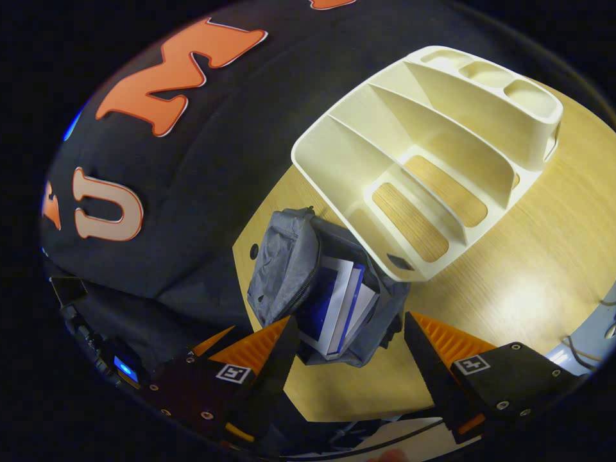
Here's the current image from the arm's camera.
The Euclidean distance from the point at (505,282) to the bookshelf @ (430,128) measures 25.1 centimeters.
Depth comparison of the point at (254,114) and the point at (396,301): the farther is the point at (254,114).
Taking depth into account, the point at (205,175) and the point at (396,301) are 55.9 centimeters apart.
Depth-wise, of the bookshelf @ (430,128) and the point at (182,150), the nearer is the bookshelf @ (430,128).
